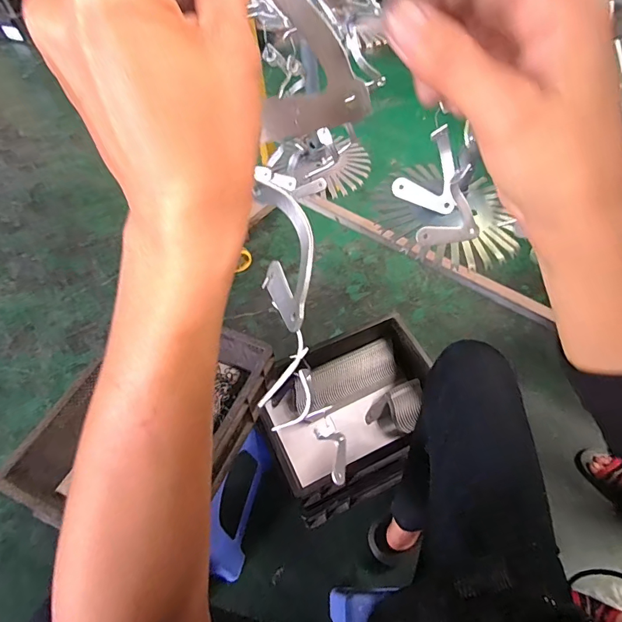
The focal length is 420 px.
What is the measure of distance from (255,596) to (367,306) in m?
0.732

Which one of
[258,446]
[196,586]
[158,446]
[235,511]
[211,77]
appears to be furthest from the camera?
[258,446]

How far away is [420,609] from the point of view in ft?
1.175

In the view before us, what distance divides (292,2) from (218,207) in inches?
4.33

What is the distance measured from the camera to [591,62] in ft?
0.487

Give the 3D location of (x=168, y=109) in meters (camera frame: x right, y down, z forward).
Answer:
(-0.044, -0.063, 0.136)

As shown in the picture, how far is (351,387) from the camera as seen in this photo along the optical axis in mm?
872

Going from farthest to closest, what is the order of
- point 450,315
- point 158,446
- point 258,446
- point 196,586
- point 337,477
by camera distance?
point 450,315
point 258,446
point 337,477
point 196,586
point 158,446

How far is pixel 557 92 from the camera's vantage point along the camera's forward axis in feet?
0.486

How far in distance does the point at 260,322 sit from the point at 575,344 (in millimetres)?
955

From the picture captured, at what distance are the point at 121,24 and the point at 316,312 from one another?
1061 millimetres

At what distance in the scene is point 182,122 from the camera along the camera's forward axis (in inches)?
5.47

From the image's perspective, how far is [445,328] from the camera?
1139mm

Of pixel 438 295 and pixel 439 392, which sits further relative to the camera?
pixel 438 295

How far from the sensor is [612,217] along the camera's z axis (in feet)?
0.554

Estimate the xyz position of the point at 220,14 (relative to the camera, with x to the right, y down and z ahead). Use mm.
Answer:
(-30, -99, 147)

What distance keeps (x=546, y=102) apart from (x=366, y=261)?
3.705 ft

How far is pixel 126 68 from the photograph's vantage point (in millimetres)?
129

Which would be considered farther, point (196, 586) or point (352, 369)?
point (352, 369)

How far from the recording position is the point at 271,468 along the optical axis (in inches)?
34.28

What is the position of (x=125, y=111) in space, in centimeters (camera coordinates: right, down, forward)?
(-5.7, -6.1, 13.6)

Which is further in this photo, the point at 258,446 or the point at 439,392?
the point at 258,446

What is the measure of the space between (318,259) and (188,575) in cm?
113.6
